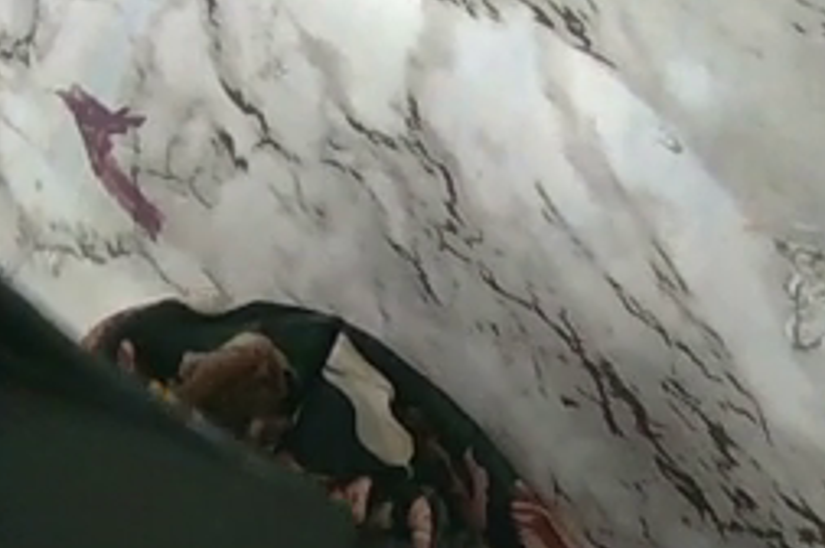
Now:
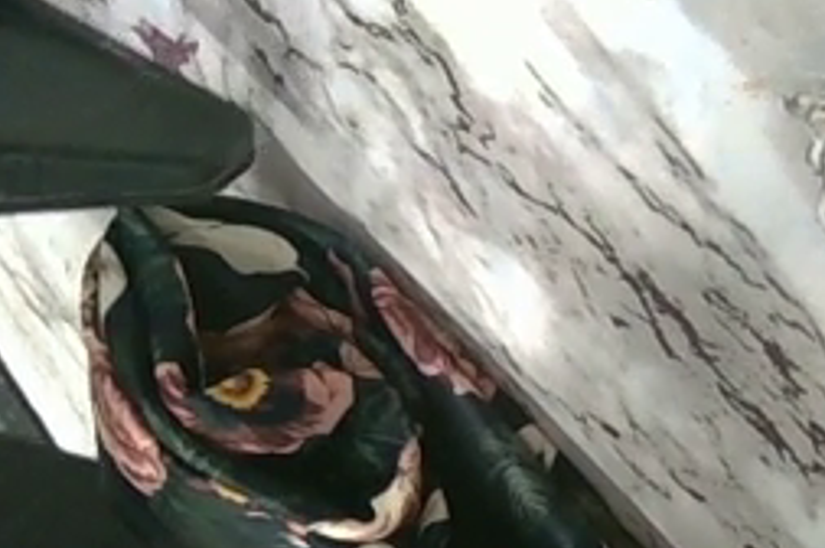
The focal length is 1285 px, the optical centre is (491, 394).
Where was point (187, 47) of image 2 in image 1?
[128, 120]
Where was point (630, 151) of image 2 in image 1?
[622, 266]
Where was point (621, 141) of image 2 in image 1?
[614, 257]
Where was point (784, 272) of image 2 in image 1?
[742, 370]
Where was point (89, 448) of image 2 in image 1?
out of view
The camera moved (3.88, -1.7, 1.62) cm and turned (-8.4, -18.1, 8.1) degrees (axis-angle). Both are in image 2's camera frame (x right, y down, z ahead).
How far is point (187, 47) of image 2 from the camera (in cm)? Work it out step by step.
Same point in image 1: (128, 120)
Lens distortion: small
Without the rotation = (128, 120) rotated by (8.4, 18.1, -8.1) degrees = (489, -43)
Parallax in x = 489 − 187 = 302 px
Pixels from centre = 489 − 491 = -2 px
Depth = (focal length × move right − pixels from centre × move ahead) ÷ parallax = (1285 × 3.88 − (-2) × 1.62) ÷ 302 = (4985.8 − (-3.24)) ÷ 302 = 4989.04 ÷ 302 = 16.5 cm
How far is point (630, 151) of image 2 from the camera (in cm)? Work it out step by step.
Same point in image 1: (622, 266)
Lens distortion: small
Without the rotation = (622, 266) rotated by (8.4, 18.1, -8.1) degrees = (1034, 0)
Parallax in x = 1034 − 630 = 404 px
Pixels from centre = 1034 − 491 = 543 px
Depth = (focal length × move right − pixels from centre × move ahead) ÷ parallax = (1285 × 3.88 − 543 × 1.62) ÷ 404 = (4985.8 − 879.66) ÷ 404 = 4106.14 ÷ 404 = 10.2 cm
